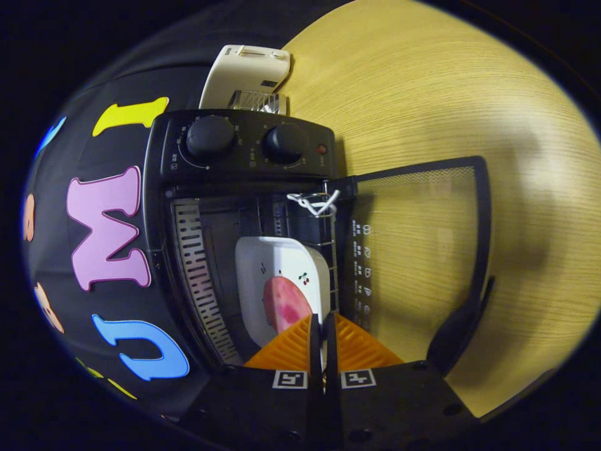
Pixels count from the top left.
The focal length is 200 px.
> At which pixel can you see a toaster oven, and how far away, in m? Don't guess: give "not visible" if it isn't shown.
column 238, row 188, 0.148 meters
